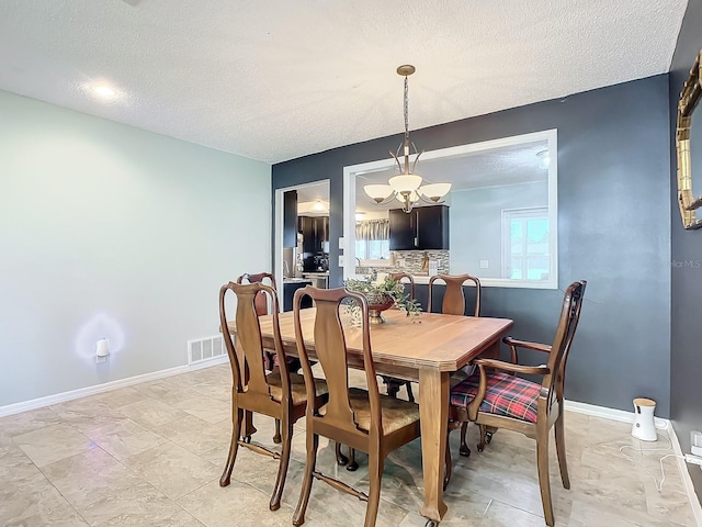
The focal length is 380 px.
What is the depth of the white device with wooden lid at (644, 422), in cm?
245.1
